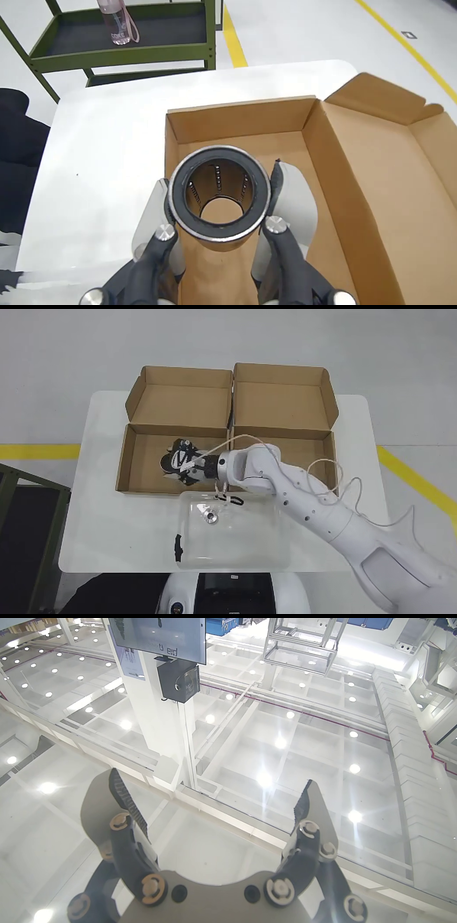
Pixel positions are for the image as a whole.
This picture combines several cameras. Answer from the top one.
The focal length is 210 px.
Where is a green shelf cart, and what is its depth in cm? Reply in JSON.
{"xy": [159, 53], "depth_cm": 70.0}
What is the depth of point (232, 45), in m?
1.416
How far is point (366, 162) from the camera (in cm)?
24.1
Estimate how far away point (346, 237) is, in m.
0.242
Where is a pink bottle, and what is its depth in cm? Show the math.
Pixel: (114, 9)
Edge pixels: (102, 14), (124, 5)
Apparent span = √((124 - 102)² + (14 - 5)²) = 24 px
True span ≈ 8.3 cm
Depth = focal length · true span / apparent span = 210 · 8.3 / 24 = 72.6 cm
